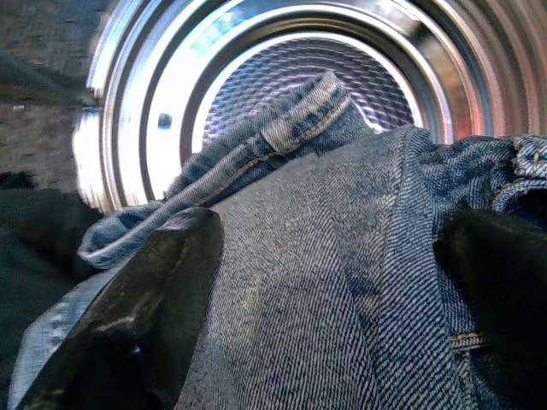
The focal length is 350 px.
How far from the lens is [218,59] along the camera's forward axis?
48.8 cm

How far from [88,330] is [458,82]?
1.684 feet

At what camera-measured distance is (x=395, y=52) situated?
47.7 cm

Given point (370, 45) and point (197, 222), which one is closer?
point (197, 222)

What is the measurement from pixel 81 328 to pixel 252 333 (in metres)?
0.041

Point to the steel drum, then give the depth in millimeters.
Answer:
(291, 60), 495 millimeters

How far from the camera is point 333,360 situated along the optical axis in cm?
7.5

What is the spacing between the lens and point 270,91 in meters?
0.503

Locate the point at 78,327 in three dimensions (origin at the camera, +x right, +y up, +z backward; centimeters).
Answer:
(-3.3, -2.1, -5.7)

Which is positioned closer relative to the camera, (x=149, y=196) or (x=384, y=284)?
(x=384, y=284)

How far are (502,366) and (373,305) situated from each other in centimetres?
3.0

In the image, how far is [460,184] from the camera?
9.7cm

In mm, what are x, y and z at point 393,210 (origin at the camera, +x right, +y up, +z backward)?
(31, -3, -90)

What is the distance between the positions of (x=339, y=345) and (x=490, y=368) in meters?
0.033

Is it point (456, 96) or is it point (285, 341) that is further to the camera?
point (456, 96)

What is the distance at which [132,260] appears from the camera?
0.068 m

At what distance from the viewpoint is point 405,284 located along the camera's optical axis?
7.9 centimetres

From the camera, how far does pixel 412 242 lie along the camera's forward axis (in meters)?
0.086
